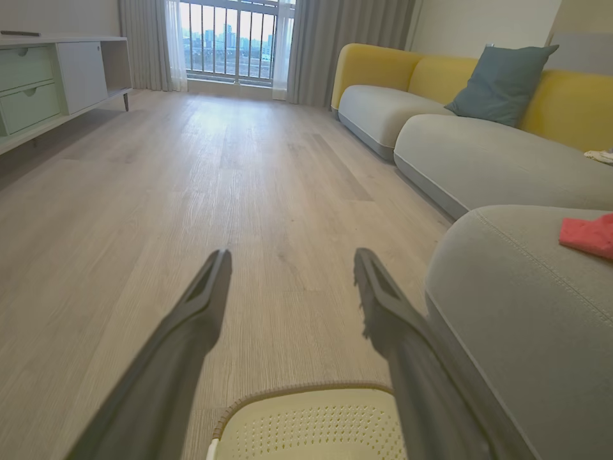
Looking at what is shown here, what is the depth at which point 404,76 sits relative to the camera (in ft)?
9.116

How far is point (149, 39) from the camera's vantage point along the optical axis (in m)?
2.948

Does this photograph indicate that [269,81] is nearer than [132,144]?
No

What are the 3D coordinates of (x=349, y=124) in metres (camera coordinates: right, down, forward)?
(0.347, -0.861, 2.540)

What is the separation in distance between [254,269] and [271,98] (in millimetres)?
3108

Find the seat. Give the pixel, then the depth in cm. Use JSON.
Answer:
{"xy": [533, 307], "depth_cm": 47.3}

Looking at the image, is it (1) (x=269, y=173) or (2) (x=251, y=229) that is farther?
(1) (x=269, y=173)

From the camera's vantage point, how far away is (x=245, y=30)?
3.284 meters

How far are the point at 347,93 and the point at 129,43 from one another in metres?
2.175

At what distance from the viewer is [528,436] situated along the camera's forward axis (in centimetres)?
45.9

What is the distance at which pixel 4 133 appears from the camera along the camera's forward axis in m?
1.053

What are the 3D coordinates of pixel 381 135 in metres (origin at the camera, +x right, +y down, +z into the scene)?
(0.468, -0.596, 1.964)

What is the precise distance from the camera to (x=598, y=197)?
854mm

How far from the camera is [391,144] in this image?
1928mm

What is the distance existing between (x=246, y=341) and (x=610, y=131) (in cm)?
162.0

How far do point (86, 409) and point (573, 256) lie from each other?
0.836 meters

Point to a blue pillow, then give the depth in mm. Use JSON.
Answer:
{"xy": [499, 84], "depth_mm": 1665}

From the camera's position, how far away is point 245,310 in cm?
78.1

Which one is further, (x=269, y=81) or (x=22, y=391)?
(x=269, y=81)
